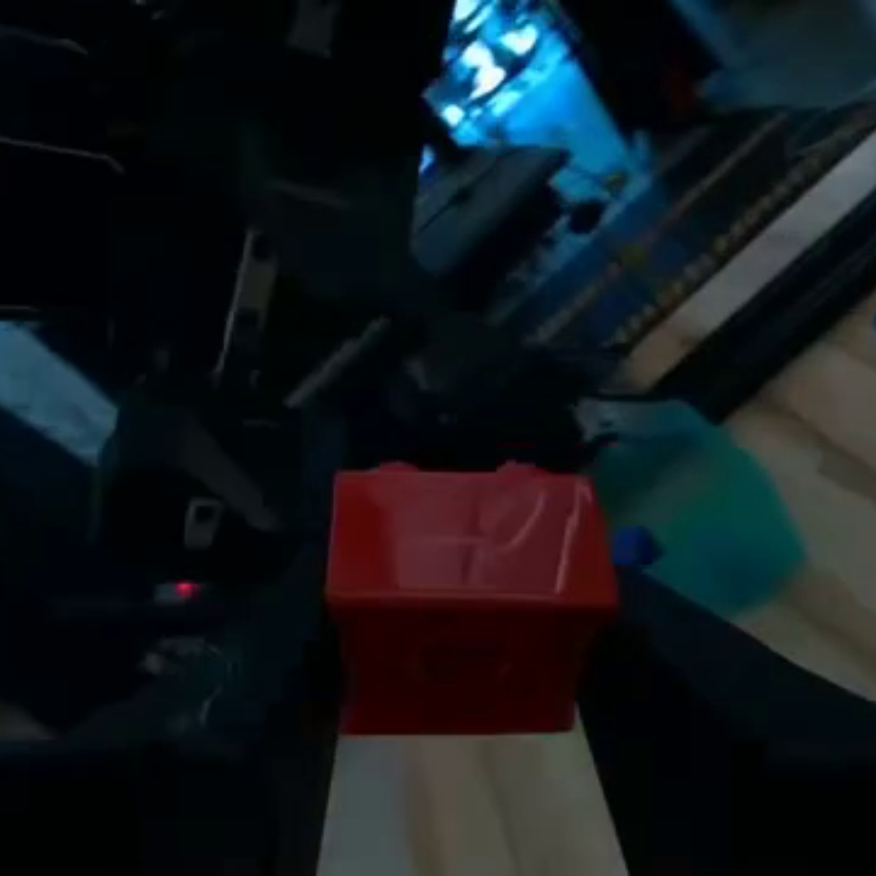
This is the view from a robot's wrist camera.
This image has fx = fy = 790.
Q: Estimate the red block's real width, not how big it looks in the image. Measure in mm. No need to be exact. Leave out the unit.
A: 32
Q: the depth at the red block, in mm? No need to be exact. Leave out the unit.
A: 83
